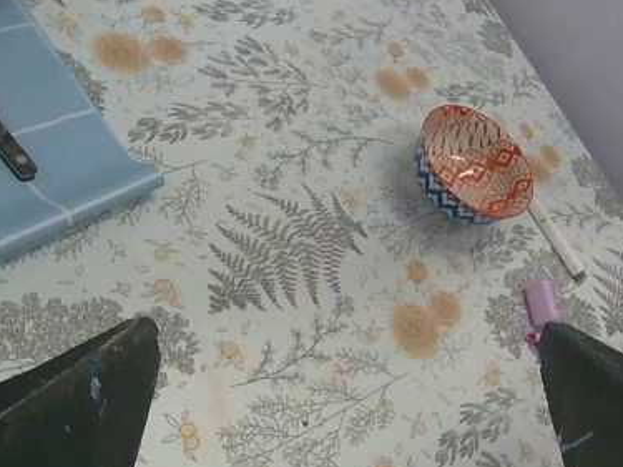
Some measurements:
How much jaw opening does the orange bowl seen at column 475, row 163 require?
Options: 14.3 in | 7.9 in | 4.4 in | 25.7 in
4.4 in

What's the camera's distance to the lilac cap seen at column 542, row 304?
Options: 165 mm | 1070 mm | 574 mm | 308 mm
574 mm

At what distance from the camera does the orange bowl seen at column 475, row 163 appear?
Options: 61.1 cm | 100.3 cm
61.1 cm

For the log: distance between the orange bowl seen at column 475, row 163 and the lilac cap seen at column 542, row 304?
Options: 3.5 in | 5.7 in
5.7 in

